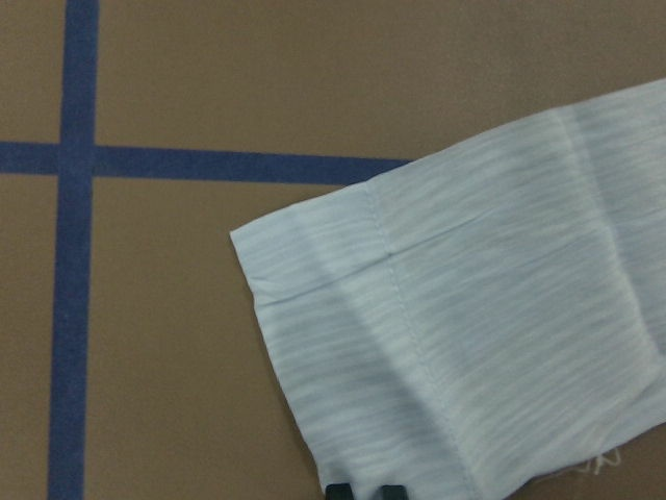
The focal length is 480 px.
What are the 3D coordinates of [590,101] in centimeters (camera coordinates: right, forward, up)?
(9.8, 18.4, 5.8)

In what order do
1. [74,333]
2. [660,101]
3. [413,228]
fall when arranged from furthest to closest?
[660,101], [413,228], [74,333]

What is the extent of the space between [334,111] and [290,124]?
0.052 ft

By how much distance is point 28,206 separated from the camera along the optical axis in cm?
14.6

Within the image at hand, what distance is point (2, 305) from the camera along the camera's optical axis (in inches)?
5.59

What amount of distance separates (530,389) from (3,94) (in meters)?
0.195

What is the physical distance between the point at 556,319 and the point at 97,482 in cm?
15.9

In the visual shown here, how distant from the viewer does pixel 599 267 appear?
17.8 cm

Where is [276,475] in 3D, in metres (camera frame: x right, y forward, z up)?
(-0.018, 0.153, -0.070)

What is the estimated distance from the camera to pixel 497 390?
166mm

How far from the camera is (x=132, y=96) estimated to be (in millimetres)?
154

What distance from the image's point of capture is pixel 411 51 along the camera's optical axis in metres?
0.173

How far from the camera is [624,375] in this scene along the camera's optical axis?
17.6 cm

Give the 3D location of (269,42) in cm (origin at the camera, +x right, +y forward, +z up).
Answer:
(-2.2, 16.4, 7.1)

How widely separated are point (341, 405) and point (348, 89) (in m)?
0.107

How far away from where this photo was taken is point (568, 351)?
17.3 cm

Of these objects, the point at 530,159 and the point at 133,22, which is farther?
the point at 530,159

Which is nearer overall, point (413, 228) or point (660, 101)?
point (413, 228)

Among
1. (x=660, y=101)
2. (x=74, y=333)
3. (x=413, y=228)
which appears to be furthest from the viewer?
(x=660, y=101)

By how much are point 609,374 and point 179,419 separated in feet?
0.492

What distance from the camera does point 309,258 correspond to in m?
0.159

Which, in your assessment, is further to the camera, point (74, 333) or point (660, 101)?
point (660, 101)

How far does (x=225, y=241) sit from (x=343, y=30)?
84 mm
